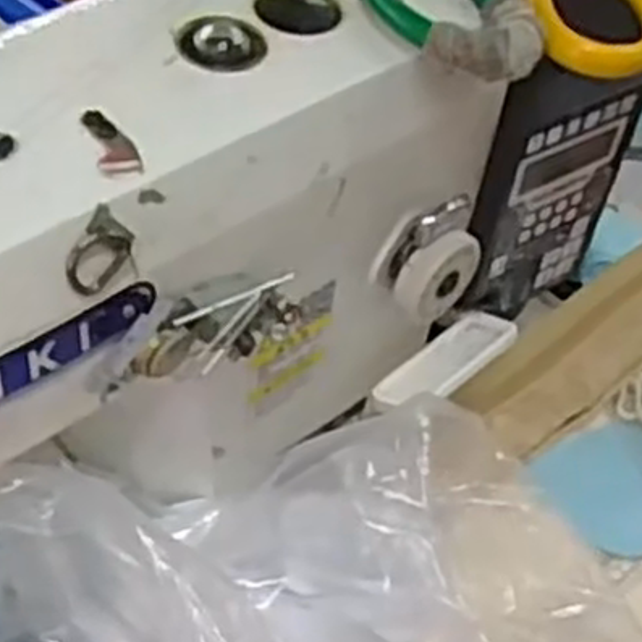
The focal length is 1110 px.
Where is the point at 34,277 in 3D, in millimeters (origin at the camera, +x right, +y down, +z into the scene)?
(-79, -12, 305)

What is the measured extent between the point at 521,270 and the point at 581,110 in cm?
8.9

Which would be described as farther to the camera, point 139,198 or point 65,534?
point 65,534

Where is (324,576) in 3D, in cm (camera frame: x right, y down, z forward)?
(0.1, 9.6, 41.6)

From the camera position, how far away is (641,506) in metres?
0.520

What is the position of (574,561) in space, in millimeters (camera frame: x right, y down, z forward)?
(98, 94, 433)

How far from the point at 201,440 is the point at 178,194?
0.126m

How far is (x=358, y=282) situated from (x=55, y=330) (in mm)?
145

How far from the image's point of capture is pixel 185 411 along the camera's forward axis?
41.6cm

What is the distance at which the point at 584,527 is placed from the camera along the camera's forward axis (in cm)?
50.6

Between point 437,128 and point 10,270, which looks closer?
point 10,270

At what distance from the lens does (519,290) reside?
1.675ft

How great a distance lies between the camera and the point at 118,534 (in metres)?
0.347

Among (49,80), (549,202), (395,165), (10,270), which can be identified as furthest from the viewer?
(549,202)

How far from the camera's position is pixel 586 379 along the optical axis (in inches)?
22.04

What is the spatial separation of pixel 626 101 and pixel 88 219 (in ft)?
0.809

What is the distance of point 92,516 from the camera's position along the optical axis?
1.161ft

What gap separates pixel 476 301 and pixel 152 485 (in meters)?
0.165

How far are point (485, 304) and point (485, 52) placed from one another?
0.160 meters

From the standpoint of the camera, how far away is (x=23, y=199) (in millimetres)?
308

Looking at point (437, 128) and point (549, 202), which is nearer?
point (437, 128)

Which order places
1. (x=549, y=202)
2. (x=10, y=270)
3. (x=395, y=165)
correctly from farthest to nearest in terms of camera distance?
(x=549, y=202)
(x=395, y=165)
(x=10, y=270)

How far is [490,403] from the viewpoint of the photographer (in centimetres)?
55.6
